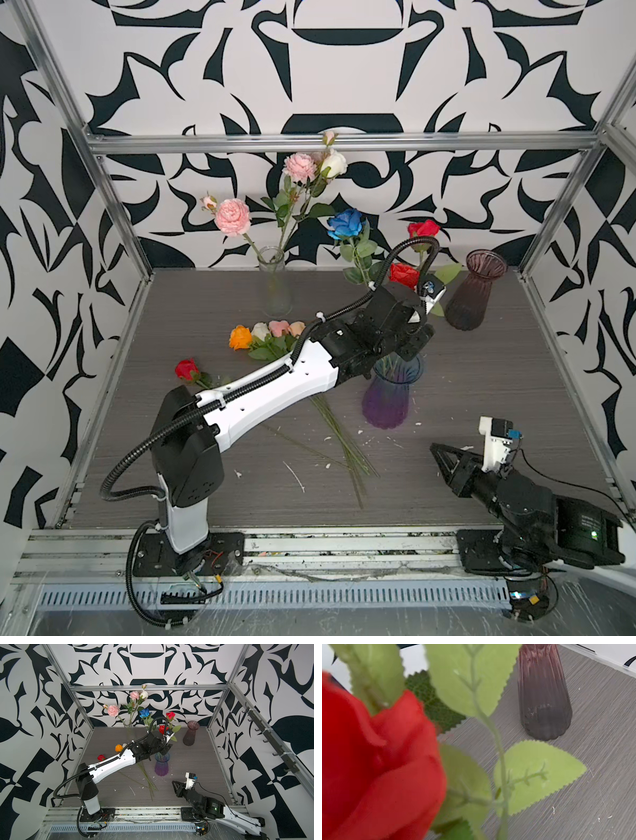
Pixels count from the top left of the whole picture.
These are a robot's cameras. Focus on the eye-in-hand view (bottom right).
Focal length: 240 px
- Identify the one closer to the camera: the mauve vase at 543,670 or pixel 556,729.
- the mauve vase at 543,670
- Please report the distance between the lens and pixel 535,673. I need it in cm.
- 35.0 centimeters
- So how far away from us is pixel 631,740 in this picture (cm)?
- 38.4 centimeters
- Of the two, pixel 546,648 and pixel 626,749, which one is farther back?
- pixel 626,749
